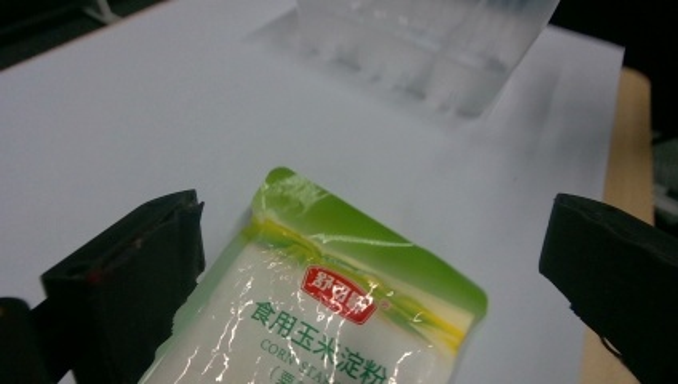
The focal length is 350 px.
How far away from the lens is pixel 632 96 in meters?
0.385

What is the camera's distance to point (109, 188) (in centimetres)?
24.6

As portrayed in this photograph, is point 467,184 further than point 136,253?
Yes

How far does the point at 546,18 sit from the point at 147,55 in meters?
0.365

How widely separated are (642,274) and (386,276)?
139 millimetres

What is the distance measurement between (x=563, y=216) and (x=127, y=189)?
26.3 centimetres

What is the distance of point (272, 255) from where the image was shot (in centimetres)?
18.8

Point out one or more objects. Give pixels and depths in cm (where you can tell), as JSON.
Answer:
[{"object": "pouch", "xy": [336, 319], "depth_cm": 17.2}, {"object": "clear tray", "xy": [432, 48]}]

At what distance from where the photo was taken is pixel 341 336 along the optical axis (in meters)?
0.168

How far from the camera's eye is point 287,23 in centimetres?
40.8

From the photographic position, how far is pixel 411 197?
26.2 cm

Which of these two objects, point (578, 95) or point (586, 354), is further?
point (578, 95)

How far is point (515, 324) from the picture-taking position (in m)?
0.208

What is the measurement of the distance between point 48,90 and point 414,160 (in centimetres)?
32.6

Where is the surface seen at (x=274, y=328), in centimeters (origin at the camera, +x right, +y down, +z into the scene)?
(-3.1, 6.6, 16.7)

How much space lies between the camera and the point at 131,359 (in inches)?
2.41

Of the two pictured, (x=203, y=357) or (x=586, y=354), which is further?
(x=586, y=354)

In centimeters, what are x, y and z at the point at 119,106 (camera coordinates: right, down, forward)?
(-19.1, -7.5, 29.9)
